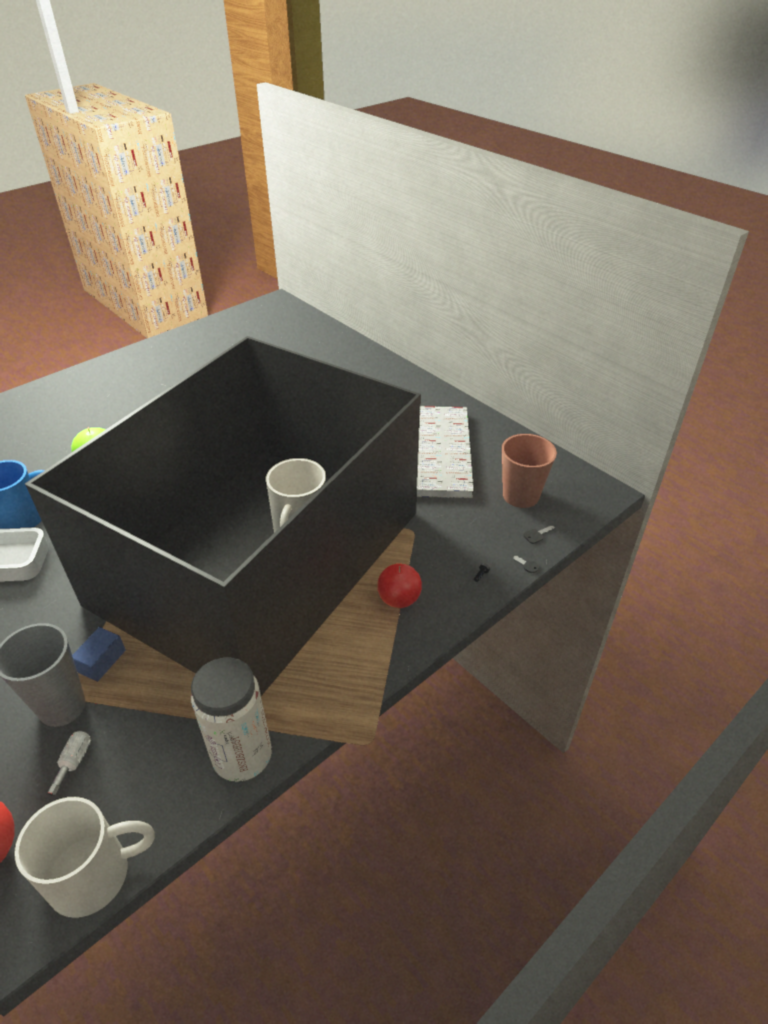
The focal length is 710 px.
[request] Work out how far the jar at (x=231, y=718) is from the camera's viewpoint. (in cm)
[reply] 70.2
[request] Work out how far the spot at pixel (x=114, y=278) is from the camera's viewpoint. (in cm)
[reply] 307.9
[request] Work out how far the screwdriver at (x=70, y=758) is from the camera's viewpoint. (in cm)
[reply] 78.7
